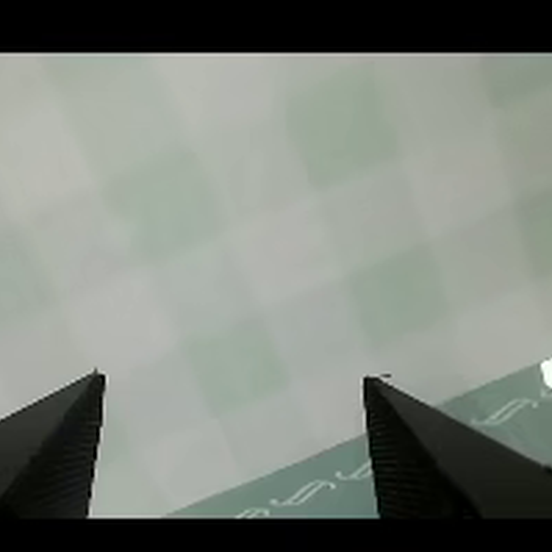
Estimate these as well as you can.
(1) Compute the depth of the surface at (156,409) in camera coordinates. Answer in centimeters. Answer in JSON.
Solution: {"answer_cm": 30.6}
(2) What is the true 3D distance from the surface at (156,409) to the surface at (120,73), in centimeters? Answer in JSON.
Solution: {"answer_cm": 14.9}
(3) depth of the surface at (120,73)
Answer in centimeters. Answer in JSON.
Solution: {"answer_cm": 25.7}
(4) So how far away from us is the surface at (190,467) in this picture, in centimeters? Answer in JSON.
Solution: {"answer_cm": 31.8}
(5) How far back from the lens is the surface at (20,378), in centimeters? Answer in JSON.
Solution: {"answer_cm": 29.3}
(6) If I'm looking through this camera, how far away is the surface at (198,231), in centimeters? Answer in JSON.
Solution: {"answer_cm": 28.2}
